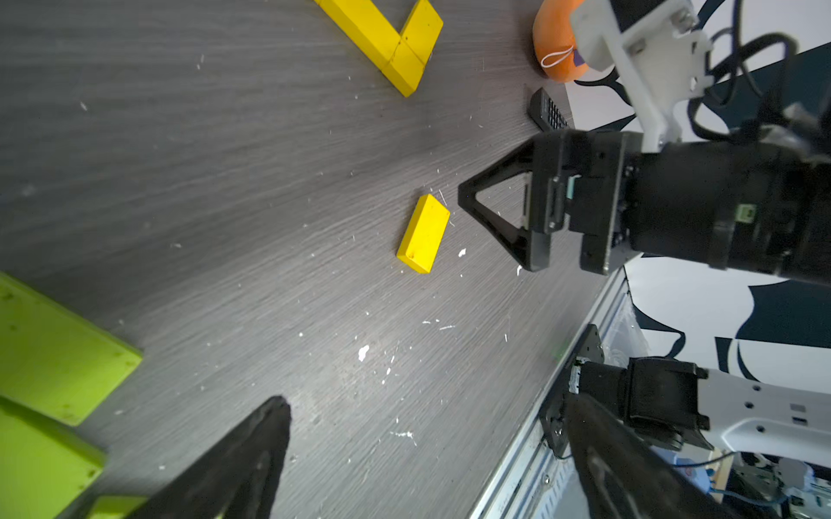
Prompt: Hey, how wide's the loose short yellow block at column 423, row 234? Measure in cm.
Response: 3.5 cm, roughly.

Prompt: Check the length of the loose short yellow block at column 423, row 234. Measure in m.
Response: About 0.064 m.

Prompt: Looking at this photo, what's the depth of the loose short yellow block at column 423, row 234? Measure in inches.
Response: The depth is 10.0 in.

